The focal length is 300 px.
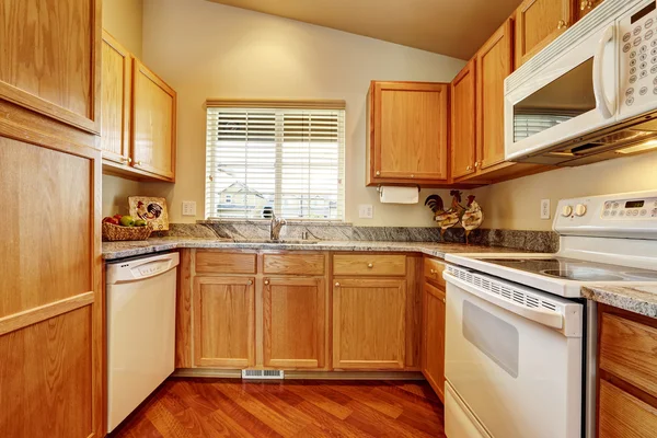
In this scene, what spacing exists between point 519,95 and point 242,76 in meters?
2.08

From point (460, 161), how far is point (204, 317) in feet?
6.58

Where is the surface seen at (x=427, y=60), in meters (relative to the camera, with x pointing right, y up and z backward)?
(0.83, 1.33, -2.51)

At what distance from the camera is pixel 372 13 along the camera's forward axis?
2.19m

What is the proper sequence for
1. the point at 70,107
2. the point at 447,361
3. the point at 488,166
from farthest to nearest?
the point at 488,166, the point at 447,361, the point at 70,107

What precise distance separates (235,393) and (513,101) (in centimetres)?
217

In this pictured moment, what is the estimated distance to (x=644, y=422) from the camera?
0.60m

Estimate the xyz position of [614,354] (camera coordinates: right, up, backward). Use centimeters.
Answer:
(65, -31, -68)

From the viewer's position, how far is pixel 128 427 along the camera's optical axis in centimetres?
151

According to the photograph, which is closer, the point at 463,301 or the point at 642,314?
the point at 642,314

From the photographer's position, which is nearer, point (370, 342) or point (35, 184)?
point (35, 184)

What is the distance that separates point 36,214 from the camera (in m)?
1.03

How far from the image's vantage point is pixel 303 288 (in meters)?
1.95

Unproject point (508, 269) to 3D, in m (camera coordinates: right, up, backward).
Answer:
(0.59, -0.17, -0.97)

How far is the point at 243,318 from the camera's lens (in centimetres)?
195

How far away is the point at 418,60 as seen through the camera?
98.8 inches

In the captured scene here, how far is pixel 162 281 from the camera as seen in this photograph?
1775mm

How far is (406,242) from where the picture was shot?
2.34 meters

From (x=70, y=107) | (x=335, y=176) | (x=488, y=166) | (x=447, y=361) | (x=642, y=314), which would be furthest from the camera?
(x=335, y=176)

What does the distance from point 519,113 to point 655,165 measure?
516 millimetres

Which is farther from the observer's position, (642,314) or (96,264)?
(96,264)

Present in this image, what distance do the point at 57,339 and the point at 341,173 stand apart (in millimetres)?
1981

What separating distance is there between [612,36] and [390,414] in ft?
6.09
